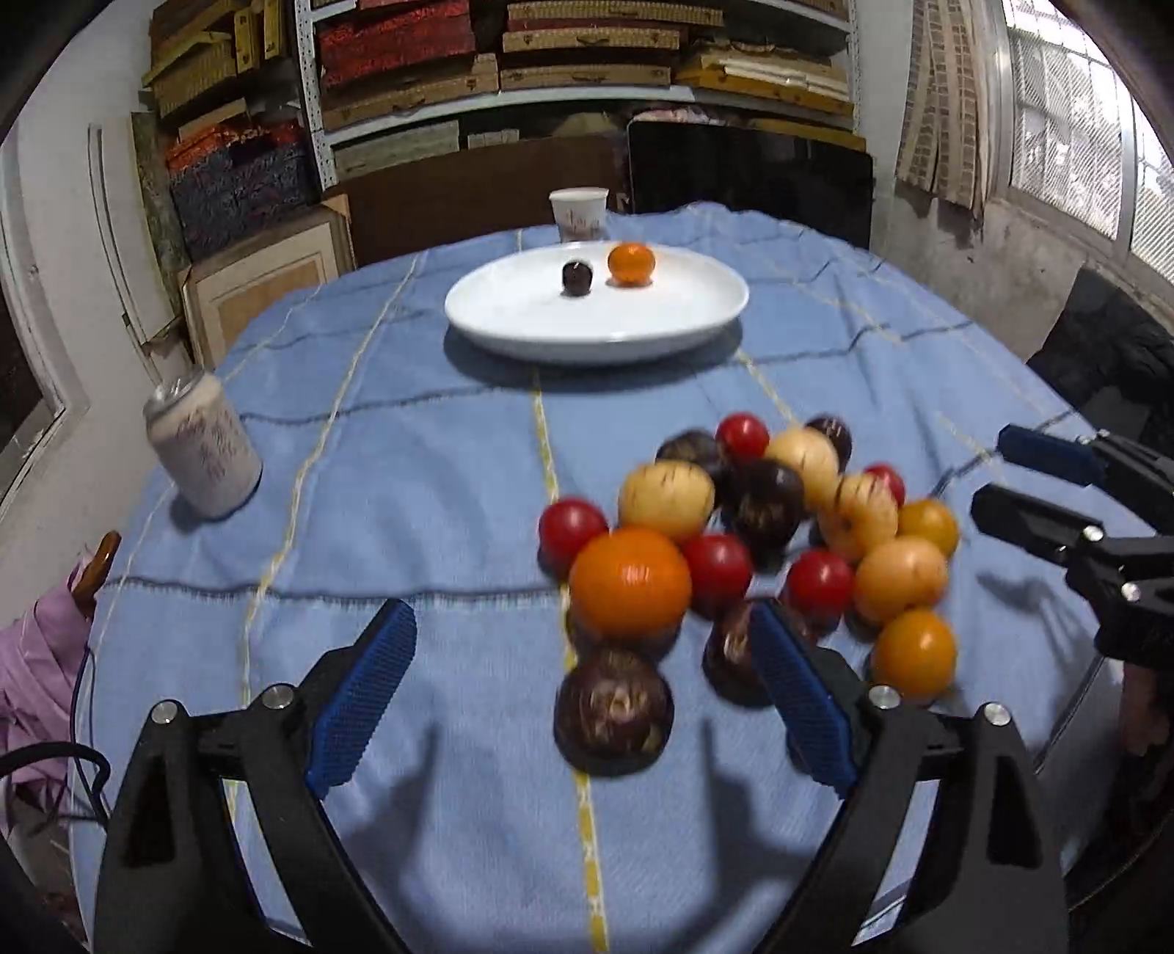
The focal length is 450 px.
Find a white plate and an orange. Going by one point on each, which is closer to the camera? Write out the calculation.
White plate: at (511, 306), depth ≈ 38.7 cm
Orange: at (629, 577), depth ≈ 15.1 cm
Comparison: 15.1 < 38.7
Answer: orange
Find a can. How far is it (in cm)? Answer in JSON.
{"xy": [197, 435], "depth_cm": 19.6}
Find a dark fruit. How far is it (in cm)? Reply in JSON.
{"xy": [613, 707], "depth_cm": 13.1}
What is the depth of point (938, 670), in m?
0.114
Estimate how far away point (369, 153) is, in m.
0.982
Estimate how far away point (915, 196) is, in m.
1.053
